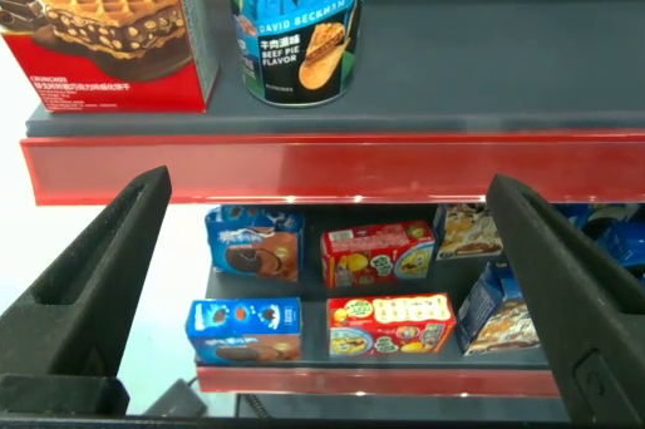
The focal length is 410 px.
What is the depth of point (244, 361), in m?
0.51
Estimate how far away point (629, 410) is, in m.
0.07
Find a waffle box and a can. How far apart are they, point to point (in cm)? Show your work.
Waffle box: at (108, 39), depth ≈ 19.4 cm
Can: at (294, 13), depth ≈ 18.8 cm
Difference in the image plane ≈ 8.9 cm
Depth difference = 19.4 − 18.8 = 0.6 cm
Distance = √(difference in the image plane² + depth difference²) = √(8.9² + 0.6²) = 8.9 cm
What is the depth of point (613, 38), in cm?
26.6
